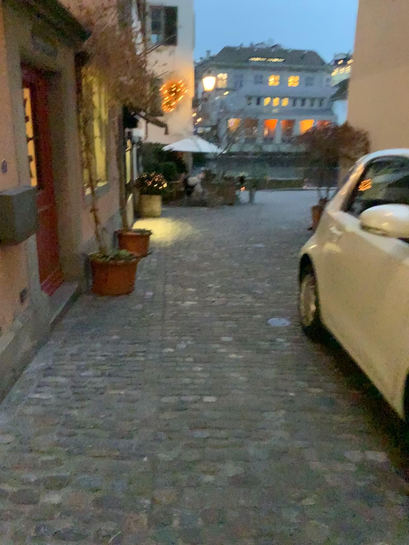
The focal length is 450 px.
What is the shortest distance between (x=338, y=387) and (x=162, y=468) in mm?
1296

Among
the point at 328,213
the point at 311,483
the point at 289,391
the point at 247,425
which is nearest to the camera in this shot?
the point at 311,483

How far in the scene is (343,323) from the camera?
2723mm

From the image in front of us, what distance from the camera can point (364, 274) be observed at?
2367mm

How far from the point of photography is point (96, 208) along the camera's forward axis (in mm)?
4848

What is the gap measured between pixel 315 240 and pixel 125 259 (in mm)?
2215

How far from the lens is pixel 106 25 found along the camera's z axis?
12.7 ft

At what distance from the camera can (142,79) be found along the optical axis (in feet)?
15.4

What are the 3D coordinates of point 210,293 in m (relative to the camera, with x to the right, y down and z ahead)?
(0.07, 0.27, 4.47)

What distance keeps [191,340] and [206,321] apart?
45 cm

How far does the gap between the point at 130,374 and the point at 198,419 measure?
0.64 m

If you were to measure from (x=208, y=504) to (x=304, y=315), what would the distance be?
81.0 inches

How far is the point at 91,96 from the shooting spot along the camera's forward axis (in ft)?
14.4

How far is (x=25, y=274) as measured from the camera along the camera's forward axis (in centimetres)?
288

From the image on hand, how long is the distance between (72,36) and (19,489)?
3334mm

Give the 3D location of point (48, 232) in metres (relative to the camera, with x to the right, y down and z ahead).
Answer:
(-1.38, -0.31, 4.01)

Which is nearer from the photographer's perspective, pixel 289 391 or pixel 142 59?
pixel 289 391

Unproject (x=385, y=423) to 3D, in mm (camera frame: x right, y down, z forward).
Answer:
(970, 838, 2393)

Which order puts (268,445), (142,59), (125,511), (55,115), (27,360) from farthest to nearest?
(142,59) → (55,115) → (27,360) → (268,445) → (125,511)

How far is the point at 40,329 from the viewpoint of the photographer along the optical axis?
324 centimetres

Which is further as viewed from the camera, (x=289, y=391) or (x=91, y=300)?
(x=91, y=300)

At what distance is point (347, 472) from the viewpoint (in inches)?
77.9

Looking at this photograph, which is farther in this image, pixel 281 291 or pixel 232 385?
pixel 281 291
